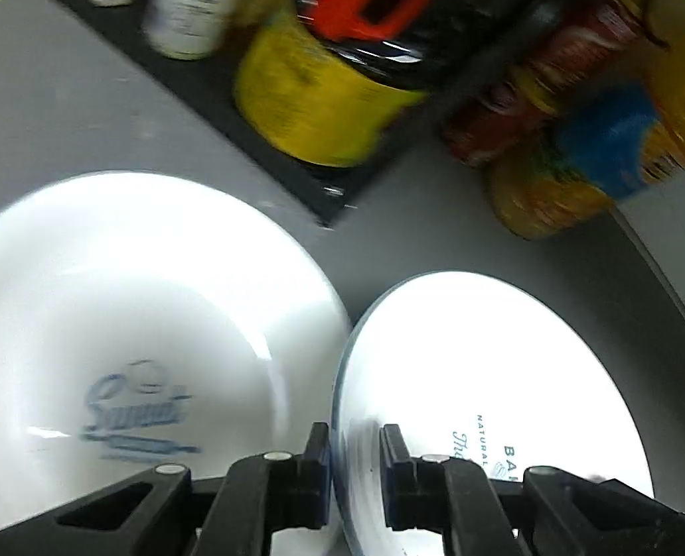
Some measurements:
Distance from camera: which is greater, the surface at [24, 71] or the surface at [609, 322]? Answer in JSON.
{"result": "surface at [609, 322]"}

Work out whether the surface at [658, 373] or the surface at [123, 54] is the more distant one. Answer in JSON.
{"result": "surface at [658, 373]"}

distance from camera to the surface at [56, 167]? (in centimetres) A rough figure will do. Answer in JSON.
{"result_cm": 24}

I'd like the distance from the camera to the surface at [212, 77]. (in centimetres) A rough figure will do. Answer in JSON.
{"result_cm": 29}

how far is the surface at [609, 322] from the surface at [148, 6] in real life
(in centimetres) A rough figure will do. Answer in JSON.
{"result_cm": 48}

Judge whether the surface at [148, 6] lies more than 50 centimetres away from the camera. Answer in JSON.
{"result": false}

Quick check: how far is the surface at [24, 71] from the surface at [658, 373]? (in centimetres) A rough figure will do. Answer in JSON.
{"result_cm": 63}

